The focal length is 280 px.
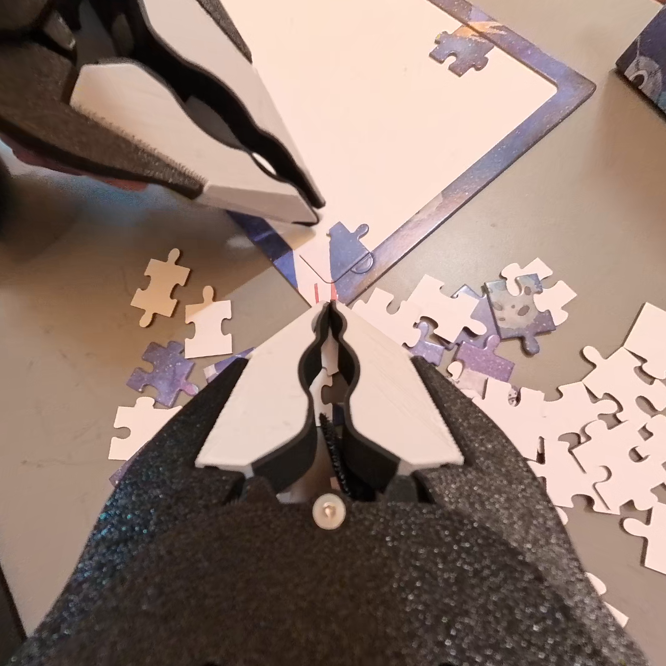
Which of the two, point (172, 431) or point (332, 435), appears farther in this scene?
point (332, 435)

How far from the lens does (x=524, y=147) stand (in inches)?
6.46

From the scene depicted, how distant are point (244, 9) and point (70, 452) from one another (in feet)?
1.049

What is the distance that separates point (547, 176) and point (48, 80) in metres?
0.221

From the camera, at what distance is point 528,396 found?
13.6 cm

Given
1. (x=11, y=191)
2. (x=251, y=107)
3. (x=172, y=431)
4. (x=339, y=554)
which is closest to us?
(x=339, y=554)

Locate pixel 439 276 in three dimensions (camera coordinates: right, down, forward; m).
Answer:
(0.059, -0.031, 0.155)

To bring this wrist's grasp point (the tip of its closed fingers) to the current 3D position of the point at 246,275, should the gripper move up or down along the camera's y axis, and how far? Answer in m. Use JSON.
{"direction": "up", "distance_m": 0.019}

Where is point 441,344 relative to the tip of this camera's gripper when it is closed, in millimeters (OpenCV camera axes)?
(58, 21, -5)

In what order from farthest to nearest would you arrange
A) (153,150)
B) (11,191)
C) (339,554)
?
1. (11,191)
2. (153,150)
3. (339,554)

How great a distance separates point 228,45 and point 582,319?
8.01 inches

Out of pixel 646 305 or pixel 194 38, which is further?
pixel 646 305

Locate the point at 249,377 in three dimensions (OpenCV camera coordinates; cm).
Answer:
(-2.6, 1.4, 8.7)

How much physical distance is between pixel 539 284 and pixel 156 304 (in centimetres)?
21.4

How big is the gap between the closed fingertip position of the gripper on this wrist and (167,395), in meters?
0.103

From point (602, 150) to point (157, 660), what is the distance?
261 mm

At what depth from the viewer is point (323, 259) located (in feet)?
0.533

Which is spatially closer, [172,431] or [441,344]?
[172,431]

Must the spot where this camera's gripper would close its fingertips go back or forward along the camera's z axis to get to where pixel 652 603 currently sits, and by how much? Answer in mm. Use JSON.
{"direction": "back", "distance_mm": 36}

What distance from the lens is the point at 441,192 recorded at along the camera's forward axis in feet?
0.537

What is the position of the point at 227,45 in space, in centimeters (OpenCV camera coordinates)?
(-4.2, -11.4, 11.1)

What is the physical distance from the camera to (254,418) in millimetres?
74

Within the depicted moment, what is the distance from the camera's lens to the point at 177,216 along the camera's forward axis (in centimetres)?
17.8

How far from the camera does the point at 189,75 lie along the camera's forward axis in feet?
0.353

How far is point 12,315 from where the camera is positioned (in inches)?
6.85

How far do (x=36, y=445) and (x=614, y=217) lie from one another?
0.342 m

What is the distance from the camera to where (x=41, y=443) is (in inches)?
6.13
